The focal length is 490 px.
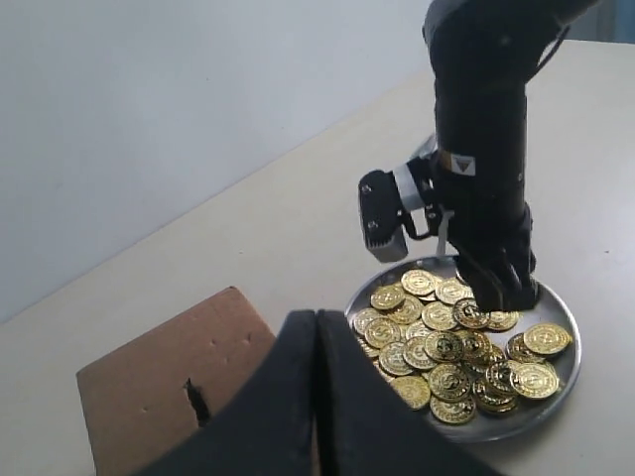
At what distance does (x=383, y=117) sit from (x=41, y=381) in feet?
2.024

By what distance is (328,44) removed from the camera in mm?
790

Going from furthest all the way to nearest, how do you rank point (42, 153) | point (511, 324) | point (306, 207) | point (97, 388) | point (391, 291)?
point (306, 207) → point (42, 153) → point (391, 291) → point (511, 324) → point (97, 388)

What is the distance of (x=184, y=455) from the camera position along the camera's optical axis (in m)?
0.061

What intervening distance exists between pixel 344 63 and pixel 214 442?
81.6 centimetres

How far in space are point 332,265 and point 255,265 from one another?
0.097 metres

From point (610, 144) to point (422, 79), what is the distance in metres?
0.385

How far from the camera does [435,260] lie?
0.510m

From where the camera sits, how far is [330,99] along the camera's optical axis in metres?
0.832

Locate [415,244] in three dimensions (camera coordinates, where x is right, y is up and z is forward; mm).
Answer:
(114, -32, 555)

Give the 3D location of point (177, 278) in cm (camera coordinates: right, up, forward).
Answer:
(-16.9, -7.6, 60.1)

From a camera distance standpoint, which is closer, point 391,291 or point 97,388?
point 97,388

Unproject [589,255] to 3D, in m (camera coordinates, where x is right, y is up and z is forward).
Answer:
(0.269, -0.038, 0.483)

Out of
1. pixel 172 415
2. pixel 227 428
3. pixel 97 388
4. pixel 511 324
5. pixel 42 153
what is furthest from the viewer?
pixel 42 153

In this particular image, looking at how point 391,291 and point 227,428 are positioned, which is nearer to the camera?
point 227,428

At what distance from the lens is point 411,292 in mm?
482

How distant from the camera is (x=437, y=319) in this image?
0.451 m

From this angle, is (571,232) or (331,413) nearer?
(331,413)

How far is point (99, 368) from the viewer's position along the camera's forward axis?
0.359m

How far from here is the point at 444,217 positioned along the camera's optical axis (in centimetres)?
35.8

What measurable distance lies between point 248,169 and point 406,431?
2.354ft

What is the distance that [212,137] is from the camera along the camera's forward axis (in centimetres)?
71.1

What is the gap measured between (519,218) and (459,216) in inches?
1.58
